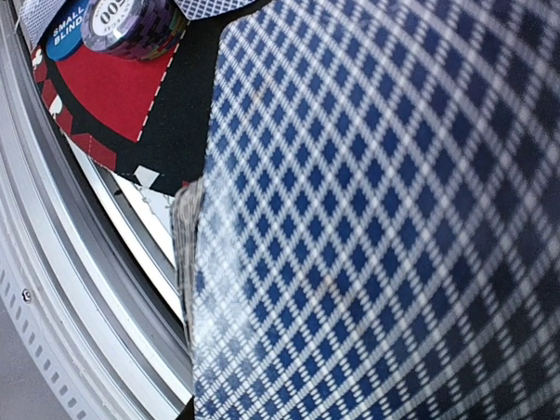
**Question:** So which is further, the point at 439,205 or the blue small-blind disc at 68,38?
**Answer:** The blue small-blind disc at 68,38

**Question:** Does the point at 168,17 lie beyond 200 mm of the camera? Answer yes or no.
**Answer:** No

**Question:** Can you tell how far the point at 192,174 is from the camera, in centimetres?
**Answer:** 12.8 cm

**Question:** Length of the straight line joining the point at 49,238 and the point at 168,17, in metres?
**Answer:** 0.145 m

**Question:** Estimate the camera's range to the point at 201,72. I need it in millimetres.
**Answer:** 128 mm

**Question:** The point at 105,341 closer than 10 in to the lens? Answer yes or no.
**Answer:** Yes

